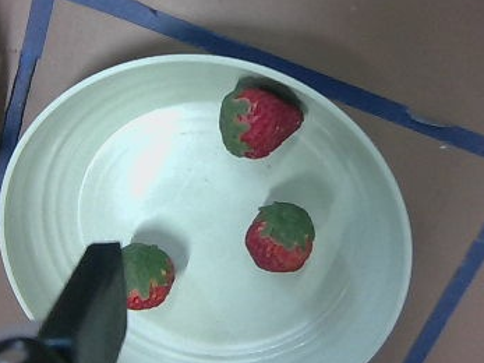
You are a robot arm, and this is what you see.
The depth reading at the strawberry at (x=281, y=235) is 0.293 m.
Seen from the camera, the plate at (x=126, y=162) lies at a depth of 0.314 m.
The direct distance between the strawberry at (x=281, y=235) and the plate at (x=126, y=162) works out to 0.083 m.
